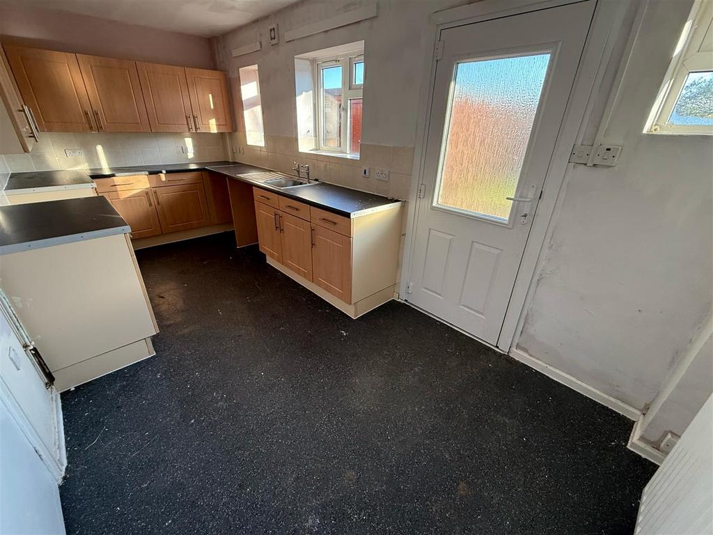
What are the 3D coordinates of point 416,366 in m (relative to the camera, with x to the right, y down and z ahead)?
(0.38, 0.63, 1.91)

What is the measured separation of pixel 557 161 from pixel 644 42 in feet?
1.65

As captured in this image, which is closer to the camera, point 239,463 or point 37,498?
point 37,498

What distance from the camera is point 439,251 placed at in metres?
2.18

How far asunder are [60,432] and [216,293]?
1371 mm

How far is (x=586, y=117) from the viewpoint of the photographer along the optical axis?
1394 millimetres

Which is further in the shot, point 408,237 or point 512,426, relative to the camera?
point 408,237

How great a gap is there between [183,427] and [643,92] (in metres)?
2.56

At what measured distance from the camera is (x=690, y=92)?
1180 mm

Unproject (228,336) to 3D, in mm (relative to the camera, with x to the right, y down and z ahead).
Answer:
(-916, 489, 2133)

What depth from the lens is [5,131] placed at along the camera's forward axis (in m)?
1.98

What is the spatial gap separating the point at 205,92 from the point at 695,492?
481cm

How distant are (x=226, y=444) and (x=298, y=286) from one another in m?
1.55

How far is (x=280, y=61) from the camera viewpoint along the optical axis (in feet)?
9.64

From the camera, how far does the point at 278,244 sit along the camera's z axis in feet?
9.28

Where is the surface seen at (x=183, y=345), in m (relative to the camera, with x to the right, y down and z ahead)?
(-1.18, 0.53, 2.04)

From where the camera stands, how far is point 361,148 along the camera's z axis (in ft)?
7.93

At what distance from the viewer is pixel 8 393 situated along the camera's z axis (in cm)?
106

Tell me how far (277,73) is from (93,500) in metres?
3.43

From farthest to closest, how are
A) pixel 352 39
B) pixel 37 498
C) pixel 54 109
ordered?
pixel 54 109
pixel 352 39
pixel 37 498

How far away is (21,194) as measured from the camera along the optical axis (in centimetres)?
236

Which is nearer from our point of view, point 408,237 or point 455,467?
point 455,467

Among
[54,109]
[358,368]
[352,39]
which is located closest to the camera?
[358,368]
